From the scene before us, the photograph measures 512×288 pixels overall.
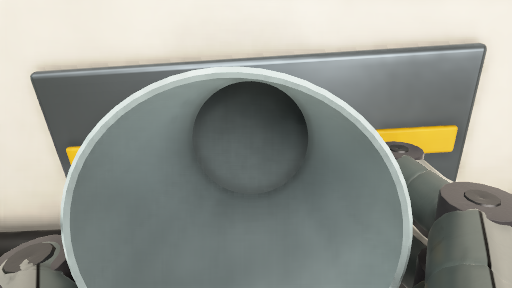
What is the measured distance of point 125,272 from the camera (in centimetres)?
7.0

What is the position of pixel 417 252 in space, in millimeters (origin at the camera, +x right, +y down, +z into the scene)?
(50, 33, 84)

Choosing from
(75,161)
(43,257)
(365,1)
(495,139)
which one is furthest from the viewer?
(495,139)

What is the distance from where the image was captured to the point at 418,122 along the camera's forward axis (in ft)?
0.501

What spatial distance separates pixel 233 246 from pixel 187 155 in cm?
5.0

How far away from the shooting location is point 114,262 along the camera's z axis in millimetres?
68

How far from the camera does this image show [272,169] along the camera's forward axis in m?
0.147

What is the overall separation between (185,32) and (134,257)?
4.43 inches

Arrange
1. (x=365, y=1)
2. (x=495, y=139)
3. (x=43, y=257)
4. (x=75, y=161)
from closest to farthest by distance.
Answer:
(x=75, y=161) → (x=43, y=257) → (x=365, y=1) → (x=495, y=139)

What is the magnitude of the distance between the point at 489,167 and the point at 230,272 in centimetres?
17.6

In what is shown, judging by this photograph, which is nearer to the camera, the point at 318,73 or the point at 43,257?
the point at 43,257

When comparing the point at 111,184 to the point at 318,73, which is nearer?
the point at 111,184

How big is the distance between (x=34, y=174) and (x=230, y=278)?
0.521 feet

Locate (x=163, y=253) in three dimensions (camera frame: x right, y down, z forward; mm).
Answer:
(-29, 34, 86)

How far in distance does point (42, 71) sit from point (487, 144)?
25.7cm

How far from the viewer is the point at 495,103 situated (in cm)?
15.7

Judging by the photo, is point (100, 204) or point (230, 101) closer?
point (100, 204)

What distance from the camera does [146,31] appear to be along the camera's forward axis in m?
0.143

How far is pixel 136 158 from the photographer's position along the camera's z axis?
0.259ft

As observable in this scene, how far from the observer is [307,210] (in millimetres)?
111

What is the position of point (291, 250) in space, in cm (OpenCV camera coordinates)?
(1.3, 3.8, 9.8)

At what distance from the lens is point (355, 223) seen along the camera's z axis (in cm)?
7.7

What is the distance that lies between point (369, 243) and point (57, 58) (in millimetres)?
173
